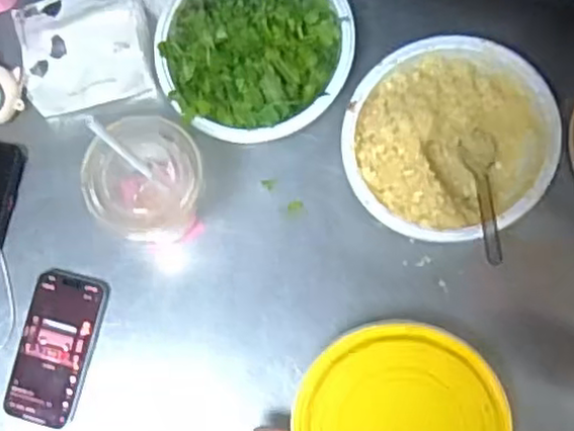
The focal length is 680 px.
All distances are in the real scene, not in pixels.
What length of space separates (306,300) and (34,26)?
36.6 centimetres

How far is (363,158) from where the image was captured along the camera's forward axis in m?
0.629

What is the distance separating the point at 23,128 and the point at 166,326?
0.247 m

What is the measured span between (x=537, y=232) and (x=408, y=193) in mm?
127

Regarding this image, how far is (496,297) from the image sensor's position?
0.654 meters

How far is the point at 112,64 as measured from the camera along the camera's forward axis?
65.3cm

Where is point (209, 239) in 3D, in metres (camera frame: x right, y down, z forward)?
(-0.076, 0.024, 0.659)

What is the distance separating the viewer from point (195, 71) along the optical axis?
64.9 cm

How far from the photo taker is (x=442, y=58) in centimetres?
64.8

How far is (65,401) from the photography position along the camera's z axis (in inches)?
23.97

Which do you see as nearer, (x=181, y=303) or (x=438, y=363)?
(x=438, y=363)

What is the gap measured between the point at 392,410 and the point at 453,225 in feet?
0.538

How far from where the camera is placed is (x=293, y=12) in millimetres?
649

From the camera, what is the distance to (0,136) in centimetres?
67.1

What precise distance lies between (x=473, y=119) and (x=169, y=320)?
0.324 meters

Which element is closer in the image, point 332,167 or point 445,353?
point 445,353

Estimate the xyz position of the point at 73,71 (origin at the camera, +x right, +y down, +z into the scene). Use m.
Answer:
(-0.202, -0.134, 0.649)

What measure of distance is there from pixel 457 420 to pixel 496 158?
0.240 meters

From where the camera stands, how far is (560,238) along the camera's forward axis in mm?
650

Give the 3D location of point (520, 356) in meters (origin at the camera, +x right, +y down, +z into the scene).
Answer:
(0.210, 0.132, 0.654)

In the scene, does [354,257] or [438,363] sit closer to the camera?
[438,363]
